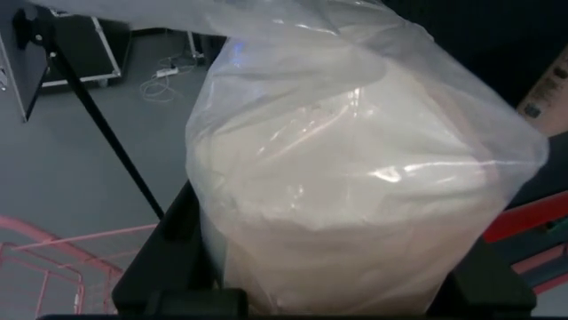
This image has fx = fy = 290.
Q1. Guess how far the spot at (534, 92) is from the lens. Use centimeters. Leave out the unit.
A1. 53.1

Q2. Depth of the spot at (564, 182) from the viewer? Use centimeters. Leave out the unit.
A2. 45.5

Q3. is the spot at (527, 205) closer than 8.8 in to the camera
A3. No

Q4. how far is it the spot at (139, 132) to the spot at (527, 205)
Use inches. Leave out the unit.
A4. 80.8

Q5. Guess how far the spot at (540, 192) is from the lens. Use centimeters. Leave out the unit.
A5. 43.8

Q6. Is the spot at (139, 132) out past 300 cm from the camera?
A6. No

